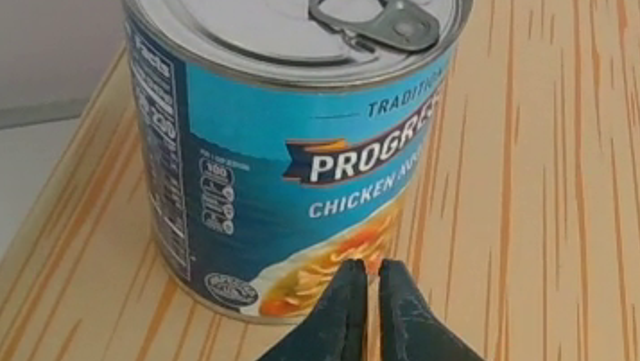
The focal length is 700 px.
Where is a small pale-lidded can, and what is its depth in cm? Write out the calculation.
Location: (298, 0)
Edges: (128, 41), (422, 141)
Size in pixels = sqrt((422 - 128)^2 + (141 - 41)^2) = 311 px
Actual size: about 7.5 cm
Depth = focal length * actual size / size in pixels = 700 * 7.5 / 311 = 16.9 cm
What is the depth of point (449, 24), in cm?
16.7
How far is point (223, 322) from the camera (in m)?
0.225
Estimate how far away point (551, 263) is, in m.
0.259
